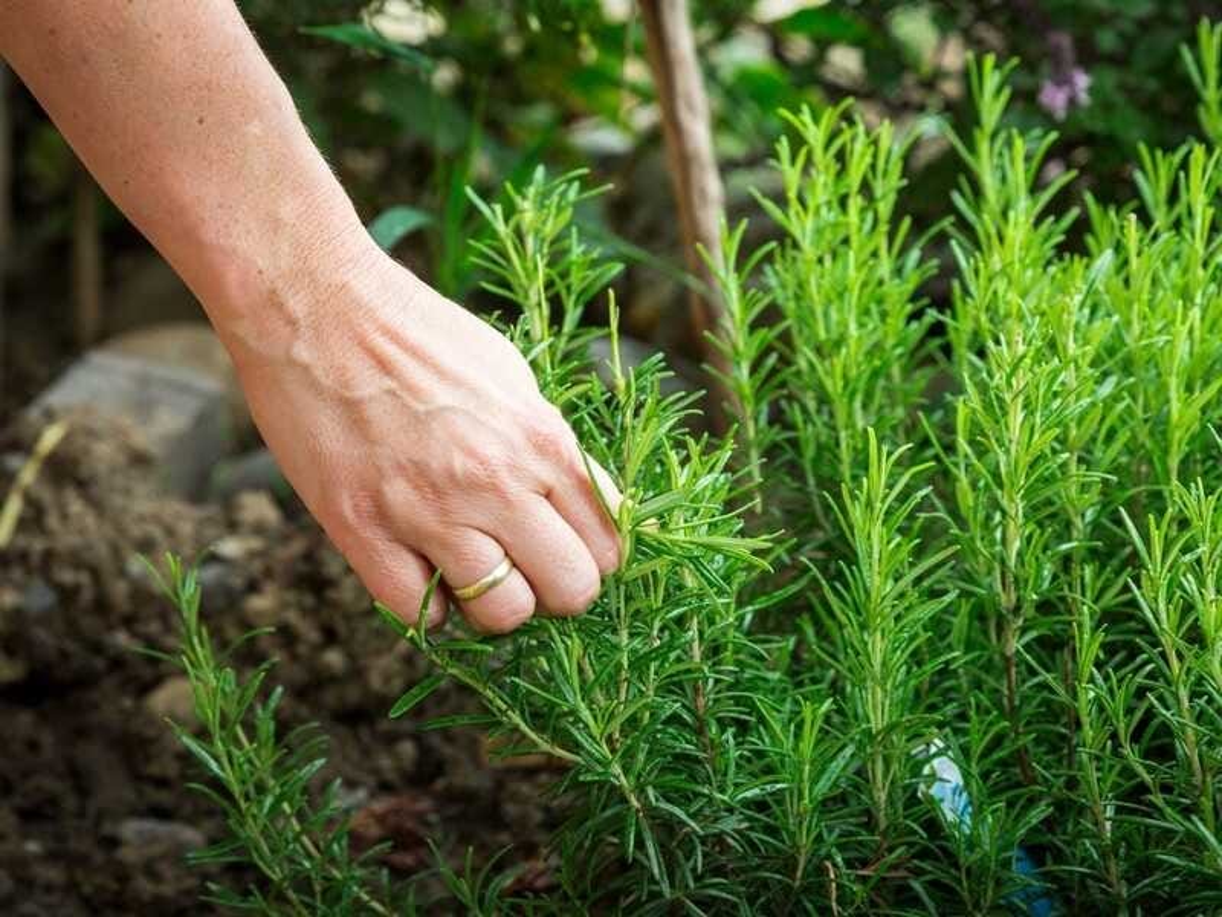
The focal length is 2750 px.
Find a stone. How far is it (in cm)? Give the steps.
Position in the image: (150, 411)
Edge pixels: (64, 372), (228, 448)
Apparent size = √((228 − 64)² + (448 − 372)²) = 181 px
Actual size ≈ 13.1 cm
Distance from the camera = focal length × actual size ÷ apparent size = 2750 × 13.1 ÷ 181 = 199.0 cm
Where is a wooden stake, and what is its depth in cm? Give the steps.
Position in the image: (86, 260)
Edge pixels: (83, 165), (87, 346)
Apparent size = √((87 − 83)² + (346 − 165)²) = 181 px
Actual size ≈ 15.6 cm
Distance from the camera = focal length × actual size ÷ apparent size = 2750 × 15.6 ÷ 181 = 237.0 cm
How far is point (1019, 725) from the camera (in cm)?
105.0
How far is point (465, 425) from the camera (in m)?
0.949
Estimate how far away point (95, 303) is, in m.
2.403
